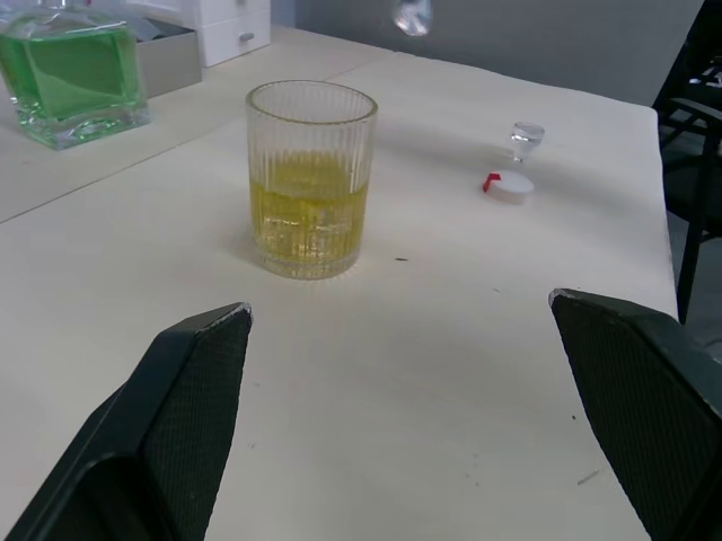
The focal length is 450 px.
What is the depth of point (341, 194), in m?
0.238
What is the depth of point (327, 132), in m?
0.216
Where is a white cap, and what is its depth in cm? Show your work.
Location: (508, 186)
Edge pixels: (487, 180), (530, 192)
Apparent size = sqrt((530 - 487)^2 + (192 - 180)^2) = 45 px
Actual size ≈ 3.6 cm
Distance from the camera = focal length * actual size / apparent size = 450 * 3.6 / 45 = 36.0 cm
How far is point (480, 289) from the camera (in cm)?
27.0
